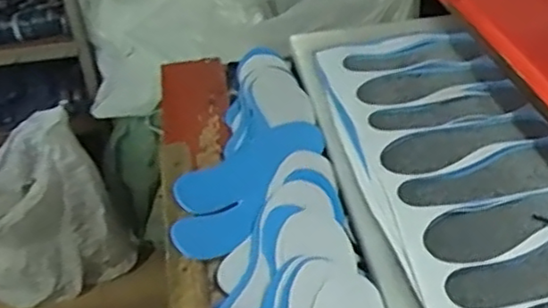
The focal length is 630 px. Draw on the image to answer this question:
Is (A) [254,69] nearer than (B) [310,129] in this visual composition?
No

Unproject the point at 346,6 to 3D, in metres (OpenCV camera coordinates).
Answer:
(0.143, -0.288, 1.228)

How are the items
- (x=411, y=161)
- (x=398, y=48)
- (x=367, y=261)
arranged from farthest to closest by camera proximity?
(x=398, y=48) > (x=411, y=161) > (x=367, y=261)

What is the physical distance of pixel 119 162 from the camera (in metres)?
1.798

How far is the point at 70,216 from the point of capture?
5.678 feet

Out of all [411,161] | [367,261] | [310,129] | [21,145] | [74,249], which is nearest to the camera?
[367,261]

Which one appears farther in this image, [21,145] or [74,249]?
[74,249]

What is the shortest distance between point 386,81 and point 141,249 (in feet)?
3.773

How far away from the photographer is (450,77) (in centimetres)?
101.9

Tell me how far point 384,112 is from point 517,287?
353 mm

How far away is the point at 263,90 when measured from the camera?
101.0 cm

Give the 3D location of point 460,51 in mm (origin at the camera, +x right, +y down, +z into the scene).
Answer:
(322, -178, 1073)

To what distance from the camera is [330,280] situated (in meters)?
0.707

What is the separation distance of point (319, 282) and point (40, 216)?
4.004 ft

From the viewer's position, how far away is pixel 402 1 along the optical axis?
1.210 m

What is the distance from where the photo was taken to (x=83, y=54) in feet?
5.809

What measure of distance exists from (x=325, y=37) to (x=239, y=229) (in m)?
0.506

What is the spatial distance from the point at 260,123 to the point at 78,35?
3.121 ft

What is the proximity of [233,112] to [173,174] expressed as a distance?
0.614ft

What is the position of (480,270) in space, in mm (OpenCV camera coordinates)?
(234, 132, 704)

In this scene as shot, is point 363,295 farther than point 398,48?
No

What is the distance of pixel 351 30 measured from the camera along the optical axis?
3.765 ft

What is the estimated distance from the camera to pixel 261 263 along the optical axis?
2.410 ft
